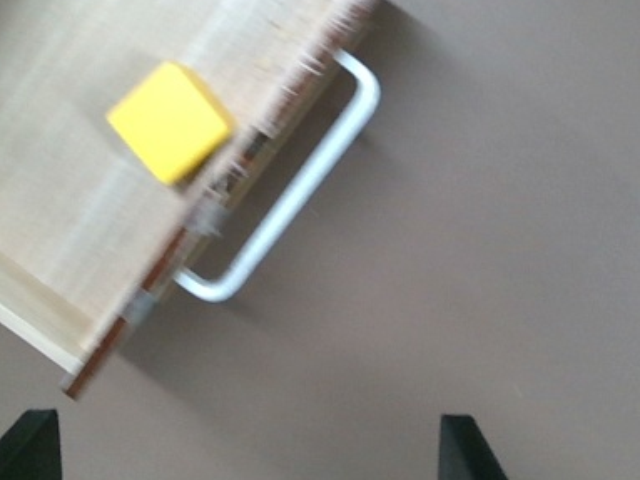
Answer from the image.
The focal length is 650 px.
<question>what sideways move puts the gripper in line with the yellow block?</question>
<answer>Left 0.056 metres</answer>
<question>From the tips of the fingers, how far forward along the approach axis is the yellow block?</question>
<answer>0.200 metres</answer>
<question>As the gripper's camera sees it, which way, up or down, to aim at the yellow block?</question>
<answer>Up</answer>
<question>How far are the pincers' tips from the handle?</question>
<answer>0.222 metres</answer>
